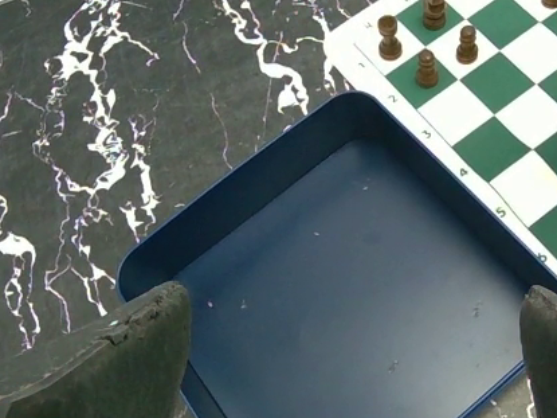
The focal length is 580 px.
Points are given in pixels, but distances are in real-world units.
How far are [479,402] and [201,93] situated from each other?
29.1 cm

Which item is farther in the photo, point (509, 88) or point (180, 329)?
point (509, 88)

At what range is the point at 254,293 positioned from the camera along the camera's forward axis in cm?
36.7

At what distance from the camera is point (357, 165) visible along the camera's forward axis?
1.254 feet

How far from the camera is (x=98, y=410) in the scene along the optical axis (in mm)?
101

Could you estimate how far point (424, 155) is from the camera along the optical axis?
12.81 inches

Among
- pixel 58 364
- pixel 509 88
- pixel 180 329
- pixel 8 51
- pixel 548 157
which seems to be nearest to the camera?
pixel 58 364

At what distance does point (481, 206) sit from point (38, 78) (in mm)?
366

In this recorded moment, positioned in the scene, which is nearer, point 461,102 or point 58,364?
point 58,364

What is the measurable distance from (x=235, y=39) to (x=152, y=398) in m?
0.371

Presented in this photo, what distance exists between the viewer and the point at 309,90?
0.419 meters

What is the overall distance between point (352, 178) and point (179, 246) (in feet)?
0.385

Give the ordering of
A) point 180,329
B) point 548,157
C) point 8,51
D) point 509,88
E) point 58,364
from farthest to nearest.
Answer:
point 8,51, point 509,88, point 548,157, point 180,329, point 58,364

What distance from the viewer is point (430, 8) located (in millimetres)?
396

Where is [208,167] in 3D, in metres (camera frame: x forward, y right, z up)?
(0.416, -0.046, 0.029)

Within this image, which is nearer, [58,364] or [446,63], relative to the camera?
[58,364]

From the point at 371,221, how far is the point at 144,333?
25.9 cm

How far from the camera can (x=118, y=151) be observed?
1.448 ft

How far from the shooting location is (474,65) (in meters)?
0.391

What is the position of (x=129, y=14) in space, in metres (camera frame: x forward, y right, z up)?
(0.494, -0.117, 0.157)

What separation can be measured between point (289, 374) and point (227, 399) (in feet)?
0.129

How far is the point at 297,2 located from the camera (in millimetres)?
456

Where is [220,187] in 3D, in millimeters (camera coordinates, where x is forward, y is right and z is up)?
(344, -32, 12)
